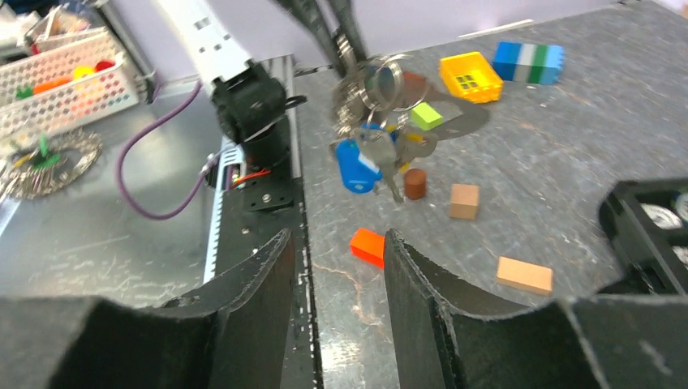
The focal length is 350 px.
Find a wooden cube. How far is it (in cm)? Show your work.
Position in the image: (464, 200)
Edges: (463, 218), (465, 184)
Apparent span = √((465 − 463)² + (218 − 184)²) = 34 px
Real span ≈ 4.1 cm
Distance = focal length × real span / apparent span = 350 × 4.1 / 34 = 42.2 cm
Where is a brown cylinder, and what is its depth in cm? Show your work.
Position in the image: (415, 182)
Edges: (414, 168), (414, 199)
Apparent span = 199 − 168 = 31 px
Real span ≈ 3.9 cm
Distance = focal length × real span / apparent span = 350 × 3.9 / 31 = 44.0 cm
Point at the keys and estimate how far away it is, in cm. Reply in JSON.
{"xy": [358, 159], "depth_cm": 16.9}
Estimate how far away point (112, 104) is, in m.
0.68
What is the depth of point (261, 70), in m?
0.42
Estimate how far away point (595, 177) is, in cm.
43.1
